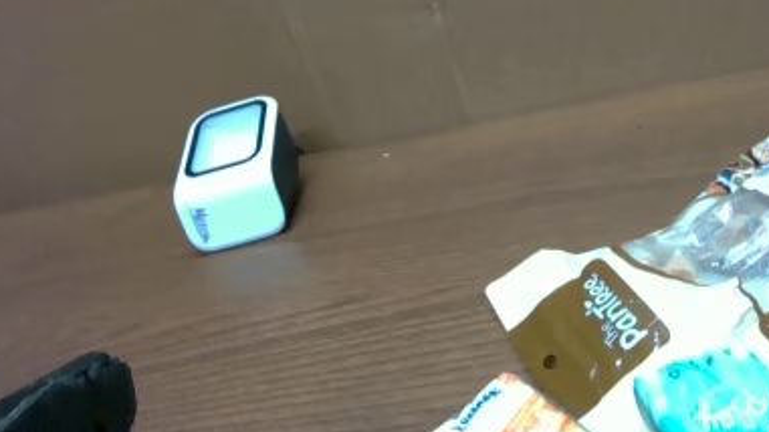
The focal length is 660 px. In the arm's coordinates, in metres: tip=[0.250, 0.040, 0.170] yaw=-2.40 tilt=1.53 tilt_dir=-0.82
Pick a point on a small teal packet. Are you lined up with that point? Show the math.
Small teal packet: pixel (707, 398)
Where the gripper would land, going straight down: below the image
Error right in the image ≈ 0.055 m
Error up in the image ≈ 0.113 m
Image right, in the arm's axes = (cos(yaw), sin(yaw)) = (cos(-2.40), sin(-2.40)) = (-0.737, -0.675)
Image up, in the arm's axes = (-sin(yaw), cos(yaw)) = (0.675, -0.737)
Move = error right × image right + error up × image up = 0.055 × (-0.737, -0.675) + 0.113 × (0.675, -0.737) = (0.036, -0.120) m
Goal = tip + move = (0.250, 0.040) + (0.036, -0.120) = (0.286, -0.080) m
Length of the move = √(0.036² + (-0.120)²) = 0.125 m
Lined up (within 0.02 m)? 0.125 ≥ 0.02, so no
